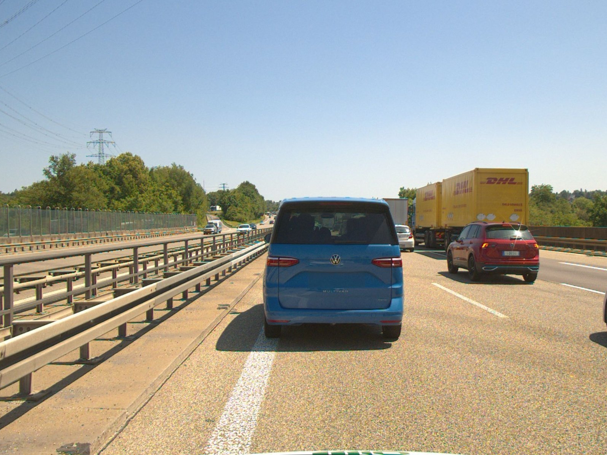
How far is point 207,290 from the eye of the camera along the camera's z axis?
1334 cm

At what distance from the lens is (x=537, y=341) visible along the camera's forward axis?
8139 millimetres

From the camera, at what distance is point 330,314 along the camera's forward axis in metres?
7.62

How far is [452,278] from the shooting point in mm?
17865

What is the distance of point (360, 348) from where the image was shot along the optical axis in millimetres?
7669

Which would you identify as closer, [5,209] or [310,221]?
[310,221]

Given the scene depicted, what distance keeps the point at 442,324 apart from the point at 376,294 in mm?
2332

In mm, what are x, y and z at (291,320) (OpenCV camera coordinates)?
(-151, 1111, 7700)

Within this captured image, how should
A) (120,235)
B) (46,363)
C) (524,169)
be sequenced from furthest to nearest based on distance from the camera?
(120,235) → (524,169) → (46,363)

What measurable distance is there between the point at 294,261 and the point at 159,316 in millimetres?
3148

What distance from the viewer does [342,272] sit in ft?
25.3

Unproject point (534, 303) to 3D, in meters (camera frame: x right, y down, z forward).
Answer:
(4.61, 1.44, 12.08)

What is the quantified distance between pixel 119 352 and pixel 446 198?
2939 centimetres

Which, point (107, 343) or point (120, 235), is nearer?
point (107, 343)

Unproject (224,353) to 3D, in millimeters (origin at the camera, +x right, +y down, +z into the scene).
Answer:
(-943, 1443, 7382)

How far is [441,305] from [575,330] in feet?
10.0

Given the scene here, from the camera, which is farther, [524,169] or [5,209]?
[5,209]

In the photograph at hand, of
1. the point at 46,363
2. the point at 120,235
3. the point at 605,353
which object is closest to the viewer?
the point at 46,363

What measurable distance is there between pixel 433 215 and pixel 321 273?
31288mm

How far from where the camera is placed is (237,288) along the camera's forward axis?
1407 cm

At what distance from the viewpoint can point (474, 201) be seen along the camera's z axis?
28.2 metres

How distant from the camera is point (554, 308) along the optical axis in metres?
11.4

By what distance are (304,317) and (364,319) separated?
752 mm
